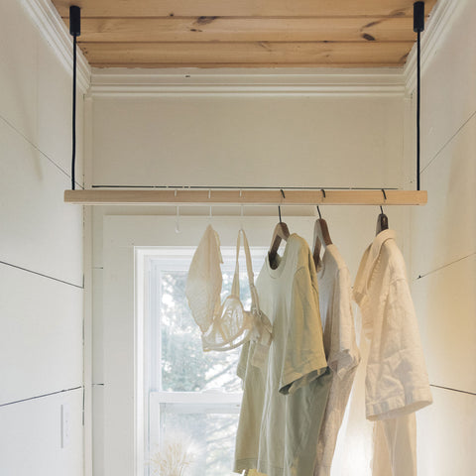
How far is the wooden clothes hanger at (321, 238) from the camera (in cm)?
151.1
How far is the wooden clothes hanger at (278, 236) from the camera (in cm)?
162.3
